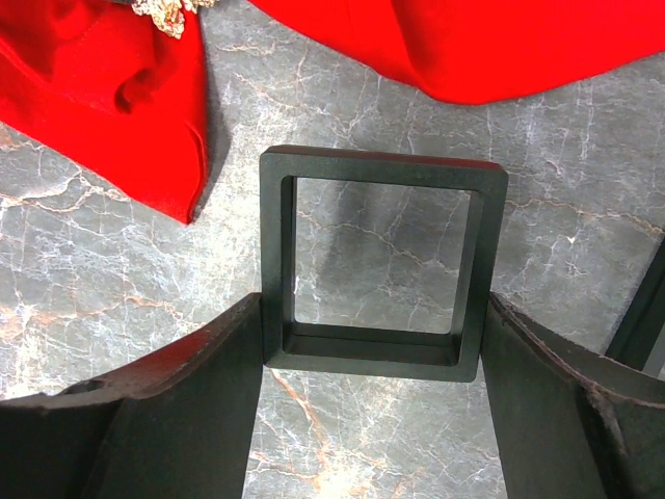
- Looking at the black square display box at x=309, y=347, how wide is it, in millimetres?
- The black square display box at x=309, y=347: about 69 millimetres.
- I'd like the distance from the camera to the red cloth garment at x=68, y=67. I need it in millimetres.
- Roughly 161 millimetres from the viewpoint.
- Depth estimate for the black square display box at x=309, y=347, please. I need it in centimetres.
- Depth: 14.5 centimetres.
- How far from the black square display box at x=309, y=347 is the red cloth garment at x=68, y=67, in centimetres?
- Around 13.4 centimetres, point to point.
